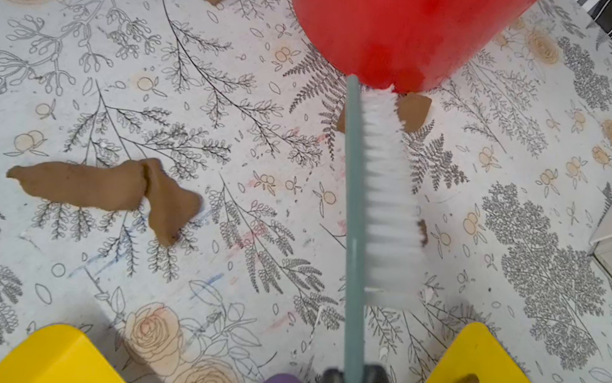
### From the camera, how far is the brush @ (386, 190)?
Around 118 millimetres.

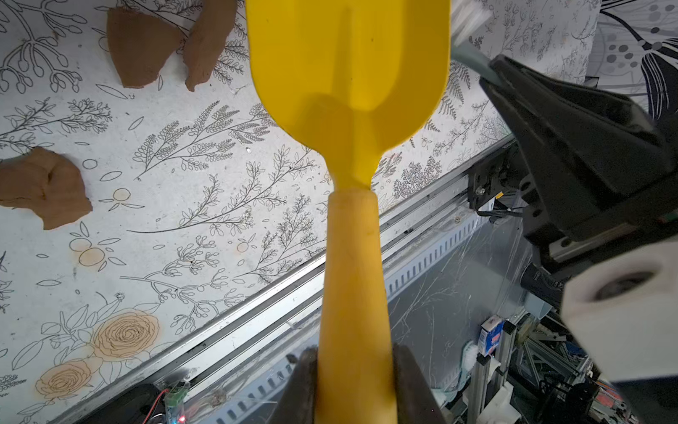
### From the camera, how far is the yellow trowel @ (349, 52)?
Around 100 millimetres.

